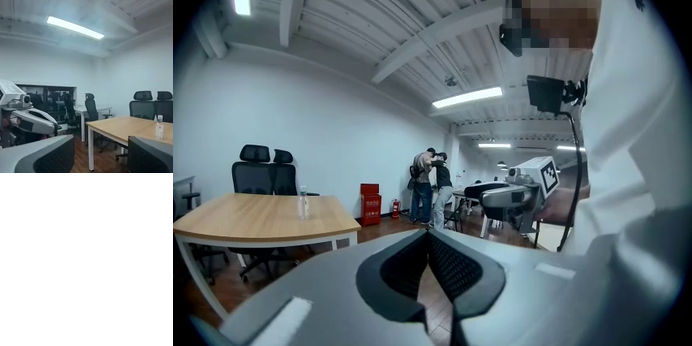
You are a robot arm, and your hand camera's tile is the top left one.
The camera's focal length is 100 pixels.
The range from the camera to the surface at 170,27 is 133.2 centimeters.
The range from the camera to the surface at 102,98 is 286.0 centimeters.
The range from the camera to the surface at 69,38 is 223.4 centimeters.
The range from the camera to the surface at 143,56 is 184.4 centimeters.
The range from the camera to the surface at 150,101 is 139.6 centimeters.
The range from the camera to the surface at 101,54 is 264.7 centimeters.
